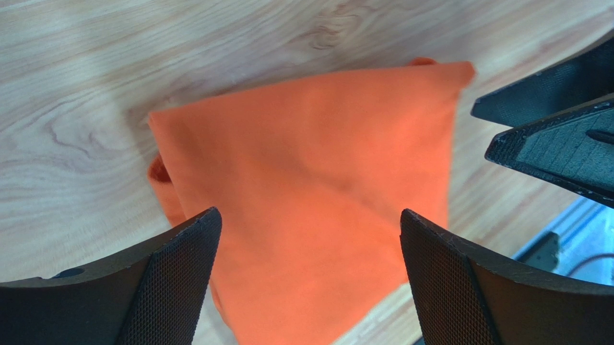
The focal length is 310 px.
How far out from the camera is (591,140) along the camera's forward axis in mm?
122

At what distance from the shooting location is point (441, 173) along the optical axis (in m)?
0.272

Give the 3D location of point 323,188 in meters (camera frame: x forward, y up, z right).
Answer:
(0.216, -0.009, 0.008)

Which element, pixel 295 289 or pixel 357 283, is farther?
pixel 357 283

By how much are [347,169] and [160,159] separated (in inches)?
4.81

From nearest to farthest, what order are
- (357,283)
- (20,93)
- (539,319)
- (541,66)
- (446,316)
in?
1. (539,319)
2. (446,316)
3. (20,93)
4. (357,283)
5. (541,66)

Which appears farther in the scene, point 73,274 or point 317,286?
point 317,286

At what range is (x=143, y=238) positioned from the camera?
0.669 feet

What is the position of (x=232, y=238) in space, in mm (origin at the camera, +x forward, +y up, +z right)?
(193, -39, -49)

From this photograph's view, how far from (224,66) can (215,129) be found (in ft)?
0.168

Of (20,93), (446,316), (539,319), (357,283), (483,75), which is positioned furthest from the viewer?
(483,75)

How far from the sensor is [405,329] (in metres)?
0.363

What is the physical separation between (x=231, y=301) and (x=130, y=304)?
13.5 centimetres

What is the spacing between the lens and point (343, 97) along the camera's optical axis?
0.202 metres

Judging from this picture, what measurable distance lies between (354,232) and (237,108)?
0.127 meters

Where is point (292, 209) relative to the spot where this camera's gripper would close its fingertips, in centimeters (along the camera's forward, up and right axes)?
(6.1, -0.4, -1.2)

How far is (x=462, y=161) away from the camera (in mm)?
330

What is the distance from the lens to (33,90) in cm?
16.0

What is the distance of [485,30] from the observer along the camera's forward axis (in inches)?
11.62

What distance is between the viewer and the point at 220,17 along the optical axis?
19.1 cm

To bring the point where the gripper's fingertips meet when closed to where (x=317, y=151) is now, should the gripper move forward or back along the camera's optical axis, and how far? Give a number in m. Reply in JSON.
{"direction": "forward", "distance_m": 0.056}

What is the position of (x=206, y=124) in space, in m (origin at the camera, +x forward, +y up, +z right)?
(0.172, 0.028, -0.058)

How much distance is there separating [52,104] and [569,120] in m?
0.246

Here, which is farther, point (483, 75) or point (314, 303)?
point (483, 75)

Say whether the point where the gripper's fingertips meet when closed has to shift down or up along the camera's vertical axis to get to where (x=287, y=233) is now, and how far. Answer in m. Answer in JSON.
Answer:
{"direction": "down", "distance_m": 0.021}

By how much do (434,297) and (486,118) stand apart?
163 mm

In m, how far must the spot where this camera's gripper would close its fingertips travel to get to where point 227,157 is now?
0.064
